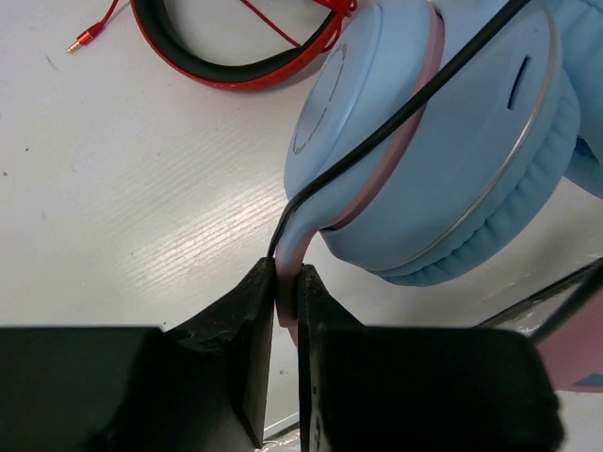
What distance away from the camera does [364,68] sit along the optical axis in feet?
0.300

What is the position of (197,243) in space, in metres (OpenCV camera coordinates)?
(-0.090, 0.012, 0.318)

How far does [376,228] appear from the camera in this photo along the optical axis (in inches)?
3.70

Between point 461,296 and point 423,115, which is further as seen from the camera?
point 461,296

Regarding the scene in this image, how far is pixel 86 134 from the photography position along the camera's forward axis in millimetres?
318

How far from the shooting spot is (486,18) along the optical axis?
85 mm

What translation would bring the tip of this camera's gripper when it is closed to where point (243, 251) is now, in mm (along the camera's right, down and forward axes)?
(-43, 3, 167)

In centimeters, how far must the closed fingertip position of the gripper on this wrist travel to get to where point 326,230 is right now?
4.6

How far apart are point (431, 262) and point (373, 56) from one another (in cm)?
5.4

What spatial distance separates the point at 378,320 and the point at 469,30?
26.1 centimetres

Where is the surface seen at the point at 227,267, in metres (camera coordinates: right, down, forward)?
(-0.064, 0.033, 0.318)

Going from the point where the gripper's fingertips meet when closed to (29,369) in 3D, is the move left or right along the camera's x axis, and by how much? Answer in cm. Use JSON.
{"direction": "left", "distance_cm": 1.7}

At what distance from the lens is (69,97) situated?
0.317 m

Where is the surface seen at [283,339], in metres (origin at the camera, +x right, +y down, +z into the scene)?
(-0.016, 0.095, 0.319)

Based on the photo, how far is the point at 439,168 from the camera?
84 mm

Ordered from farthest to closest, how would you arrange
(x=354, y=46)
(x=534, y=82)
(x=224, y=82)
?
(x=224, y=82) → (x=354, y=46) → (x=534, y=82)

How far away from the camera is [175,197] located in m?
0.317

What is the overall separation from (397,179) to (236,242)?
0.795 feet

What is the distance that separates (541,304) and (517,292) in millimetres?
20

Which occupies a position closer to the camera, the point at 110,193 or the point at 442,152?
the point at 442,152

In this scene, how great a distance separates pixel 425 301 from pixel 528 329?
0.084m

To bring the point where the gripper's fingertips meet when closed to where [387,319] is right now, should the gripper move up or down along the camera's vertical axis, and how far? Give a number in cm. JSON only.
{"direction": "down", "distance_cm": 6.0}

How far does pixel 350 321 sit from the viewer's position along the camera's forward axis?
86 millimetres

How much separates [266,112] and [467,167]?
0.250 metres

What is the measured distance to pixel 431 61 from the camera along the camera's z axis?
0.086 metres

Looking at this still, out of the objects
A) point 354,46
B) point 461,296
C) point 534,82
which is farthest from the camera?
point 461,296
